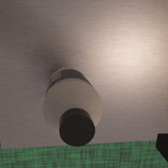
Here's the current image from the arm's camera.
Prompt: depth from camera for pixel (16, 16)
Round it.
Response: 8 in.

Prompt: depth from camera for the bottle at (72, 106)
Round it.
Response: 5 in.

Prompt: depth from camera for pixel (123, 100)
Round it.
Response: 11 in.

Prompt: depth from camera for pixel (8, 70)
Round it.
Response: 9 in.

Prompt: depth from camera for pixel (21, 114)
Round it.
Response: 10 in.

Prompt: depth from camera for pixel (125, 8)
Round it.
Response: 9 in.

